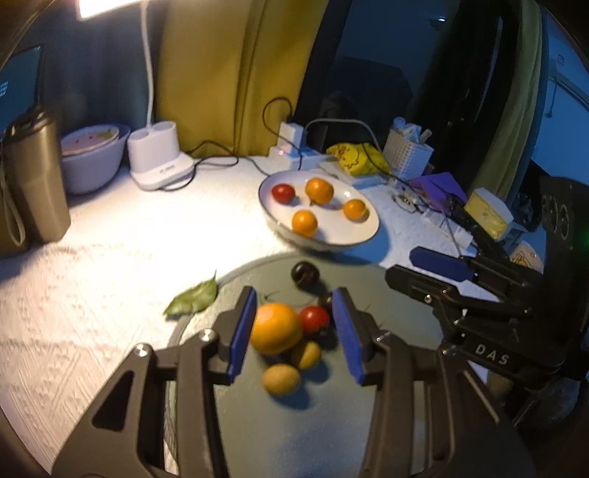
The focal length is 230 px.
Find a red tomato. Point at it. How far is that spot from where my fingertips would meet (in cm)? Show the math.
Where the fingertips would meet: at (292, 296), depth: about 13.1 cm
Red tomato: at (312, 319), depth: about 17.6 cm
Ahead = object depth - fingertip depth = 17.6 - 13.1 = 4.5 cm
Right of the fingertips: about 1.6 cm
Down from the fingertips: about 3.2 cm
Distance = sqrt(ahead^2 + right^2 + down^2) = sqrt(4.5^2 + 1.6^2 + 3.2^2) = 5.7 cm
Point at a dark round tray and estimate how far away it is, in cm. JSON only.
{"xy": [364, 422], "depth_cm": 13.3}
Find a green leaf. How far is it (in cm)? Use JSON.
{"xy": [193, 299], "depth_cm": 18.6}
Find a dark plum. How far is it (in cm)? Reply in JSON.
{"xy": [304, 273], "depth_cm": 21.7}
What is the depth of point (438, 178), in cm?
50.4
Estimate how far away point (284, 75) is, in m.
0.328
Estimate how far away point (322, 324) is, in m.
0.176
